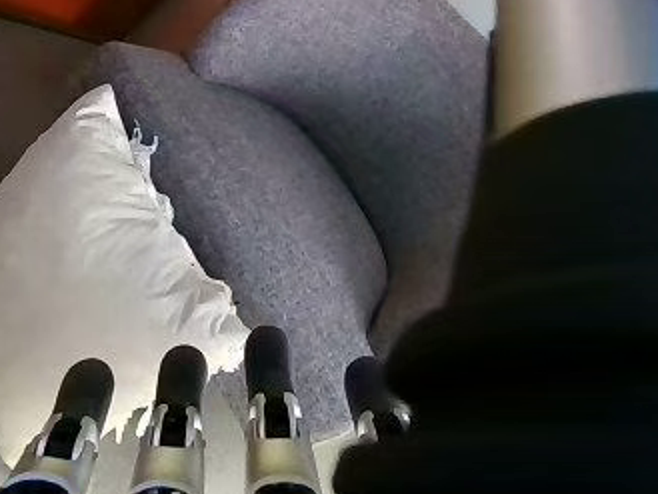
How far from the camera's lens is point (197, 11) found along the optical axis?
5.260ft

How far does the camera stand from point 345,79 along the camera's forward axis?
1248 millimetres

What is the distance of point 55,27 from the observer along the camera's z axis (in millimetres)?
1428

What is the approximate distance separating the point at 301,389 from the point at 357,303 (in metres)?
0.223

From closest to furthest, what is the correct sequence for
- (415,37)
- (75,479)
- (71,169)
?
(75,479) → (71,169) → (415,37)

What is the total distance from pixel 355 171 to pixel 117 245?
0.721 m

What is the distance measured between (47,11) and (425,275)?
1.092 m

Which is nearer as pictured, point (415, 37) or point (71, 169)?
point (71, 169)

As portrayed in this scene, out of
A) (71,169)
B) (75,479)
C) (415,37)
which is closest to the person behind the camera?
(75,479)

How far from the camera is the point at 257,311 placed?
81.0 centimetres

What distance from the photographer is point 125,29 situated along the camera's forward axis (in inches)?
64.67

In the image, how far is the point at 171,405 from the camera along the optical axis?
129 millimetres

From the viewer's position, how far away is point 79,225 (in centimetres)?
69.8

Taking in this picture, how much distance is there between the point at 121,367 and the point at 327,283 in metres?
0.346

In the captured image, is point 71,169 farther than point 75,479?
Yes

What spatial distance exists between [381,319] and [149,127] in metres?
0.479

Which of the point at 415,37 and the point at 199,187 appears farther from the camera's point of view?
the point at 415,37

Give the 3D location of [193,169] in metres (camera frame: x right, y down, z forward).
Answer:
(-0.186, -0.107, 0.821)

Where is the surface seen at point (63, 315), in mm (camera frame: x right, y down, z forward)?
(-312, 81, 690)

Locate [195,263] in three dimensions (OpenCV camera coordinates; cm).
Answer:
(-16.9, 2.1, 76.4)

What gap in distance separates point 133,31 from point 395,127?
0.866 m

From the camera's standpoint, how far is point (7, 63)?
1.181m

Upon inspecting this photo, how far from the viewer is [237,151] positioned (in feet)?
3.038
